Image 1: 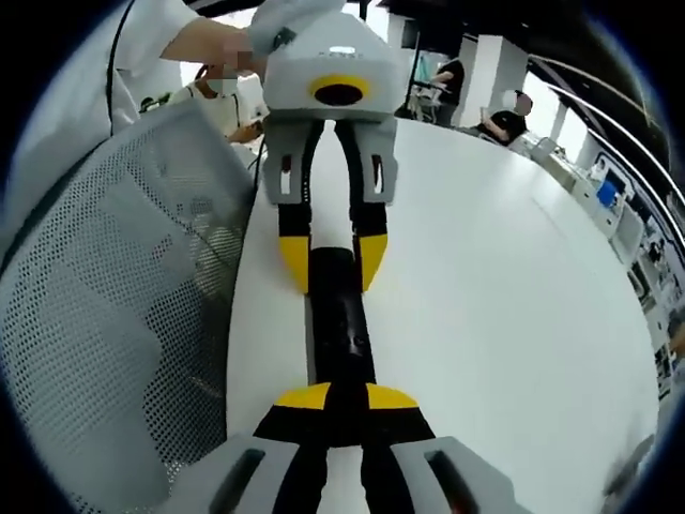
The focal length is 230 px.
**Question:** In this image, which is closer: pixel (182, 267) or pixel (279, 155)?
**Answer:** pixel (279, 155)

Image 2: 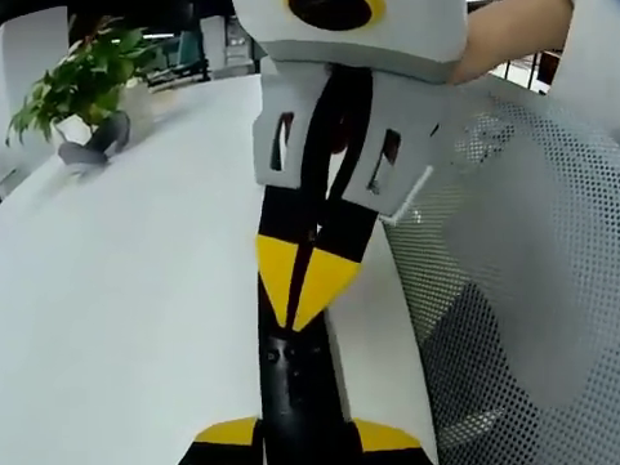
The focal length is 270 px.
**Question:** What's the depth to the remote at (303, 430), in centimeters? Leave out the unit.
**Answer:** 9.6

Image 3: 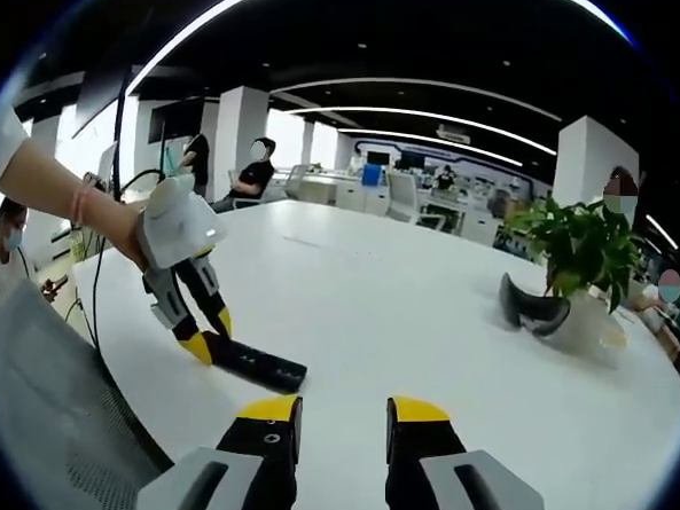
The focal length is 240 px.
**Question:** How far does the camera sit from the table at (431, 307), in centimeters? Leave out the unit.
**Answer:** 41.2

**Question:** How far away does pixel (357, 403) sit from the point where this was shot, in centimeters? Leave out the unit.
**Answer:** 21.5

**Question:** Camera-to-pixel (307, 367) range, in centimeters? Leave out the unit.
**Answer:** 25.7

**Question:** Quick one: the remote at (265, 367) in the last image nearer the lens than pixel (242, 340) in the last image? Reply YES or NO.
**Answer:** YES.

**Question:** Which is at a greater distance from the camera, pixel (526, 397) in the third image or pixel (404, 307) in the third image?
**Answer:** pixel (404, 307) in the third image

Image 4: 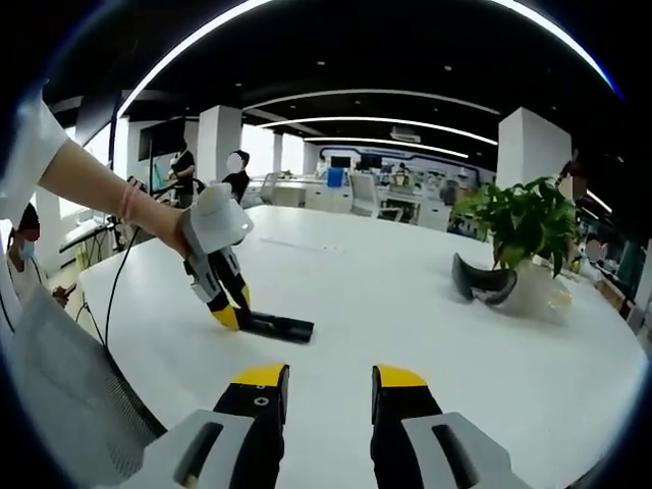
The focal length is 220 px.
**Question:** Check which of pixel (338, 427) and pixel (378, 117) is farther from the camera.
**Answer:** pixel (378, 117)

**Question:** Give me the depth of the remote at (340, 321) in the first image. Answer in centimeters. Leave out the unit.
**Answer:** 14.6

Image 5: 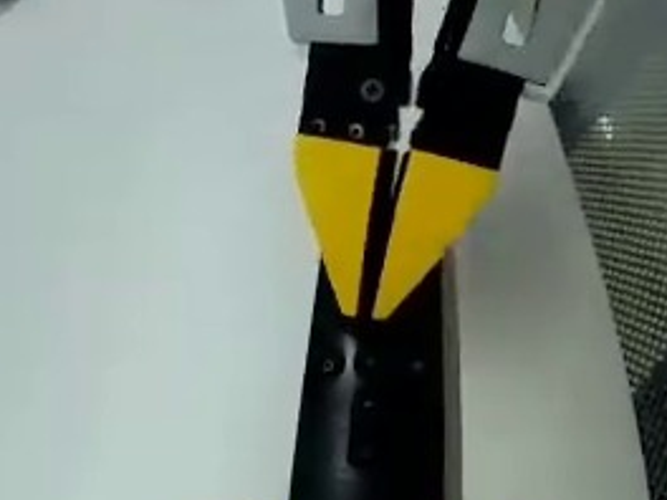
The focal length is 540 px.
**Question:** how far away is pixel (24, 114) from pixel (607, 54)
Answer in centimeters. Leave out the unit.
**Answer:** 30.7

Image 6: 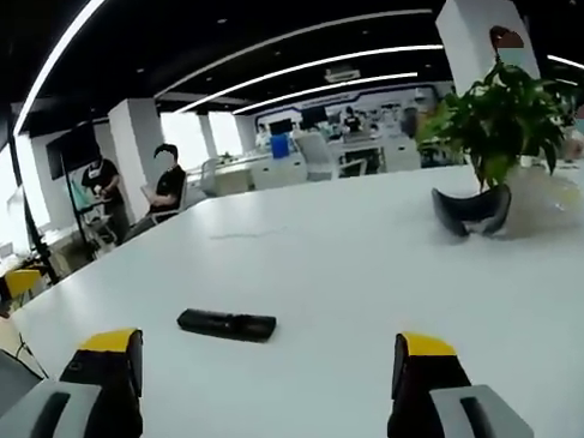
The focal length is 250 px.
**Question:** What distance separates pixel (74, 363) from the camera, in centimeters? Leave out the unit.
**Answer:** 5.6

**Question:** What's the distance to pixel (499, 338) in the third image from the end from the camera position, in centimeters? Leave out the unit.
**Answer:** 27.8

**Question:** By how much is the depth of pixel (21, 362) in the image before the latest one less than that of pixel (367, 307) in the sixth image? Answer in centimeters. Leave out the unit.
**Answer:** 14.4

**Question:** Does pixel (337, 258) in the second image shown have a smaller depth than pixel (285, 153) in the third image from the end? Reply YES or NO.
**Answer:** YES.

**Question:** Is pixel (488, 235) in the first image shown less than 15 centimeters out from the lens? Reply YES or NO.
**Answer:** NO.

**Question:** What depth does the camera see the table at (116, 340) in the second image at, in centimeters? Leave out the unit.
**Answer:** 13.9

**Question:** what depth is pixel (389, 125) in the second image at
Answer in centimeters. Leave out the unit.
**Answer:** 9.7

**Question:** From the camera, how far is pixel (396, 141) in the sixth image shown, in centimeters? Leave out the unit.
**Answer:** 251.4

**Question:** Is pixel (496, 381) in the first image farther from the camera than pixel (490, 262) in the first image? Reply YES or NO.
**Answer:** NO.

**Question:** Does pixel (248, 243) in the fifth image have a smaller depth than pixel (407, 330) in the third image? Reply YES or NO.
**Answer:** YES.

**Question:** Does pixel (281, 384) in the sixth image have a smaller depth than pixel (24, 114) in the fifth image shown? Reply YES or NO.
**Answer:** YES.

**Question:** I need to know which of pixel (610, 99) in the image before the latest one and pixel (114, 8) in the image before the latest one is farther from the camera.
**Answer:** pixel (114, 8) in the image before the latest one

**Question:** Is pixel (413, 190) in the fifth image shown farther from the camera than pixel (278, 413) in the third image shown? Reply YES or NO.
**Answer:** YES.

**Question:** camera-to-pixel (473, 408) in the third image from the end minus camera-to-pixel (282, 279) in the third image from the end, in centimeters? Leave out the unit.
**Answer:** -27.7

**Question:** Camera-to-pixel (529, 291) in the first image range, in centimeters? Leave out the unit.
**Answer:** 19.6

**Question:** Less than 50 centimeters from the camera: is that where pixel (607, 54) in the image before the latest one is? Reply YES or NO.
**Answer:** YES.

